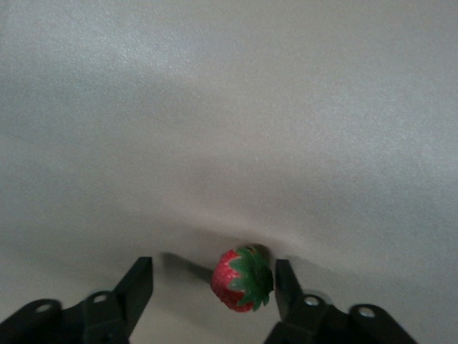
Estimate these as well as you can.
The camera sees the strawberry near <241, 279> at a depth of 13 cm.
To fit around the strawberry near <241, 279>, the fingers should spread 3 cm.
